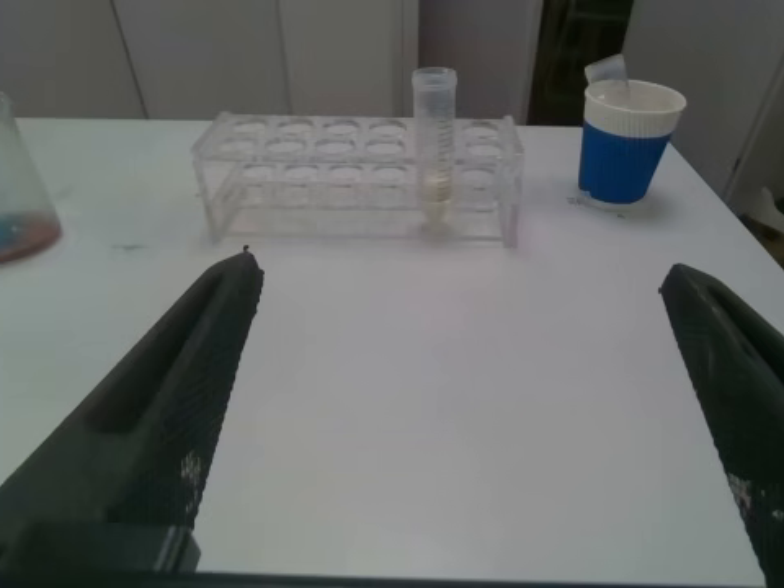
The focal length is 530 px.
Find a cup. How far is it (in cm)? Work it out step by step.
Pixel: (634, 108)
Opposite edges: (627, 205), (636, 81)
Span in pixels = √((636 − 627)² + (205 − 81)²) = 124 px
True span ≈ 10.1 cm
Depth = focal length × true span / span in pixels = 530 × 10.1 / 124 = 43.2 cm
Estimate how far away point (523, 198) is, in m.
0.47
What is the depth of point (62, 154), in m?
0.53
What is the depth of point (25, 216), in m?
0.39
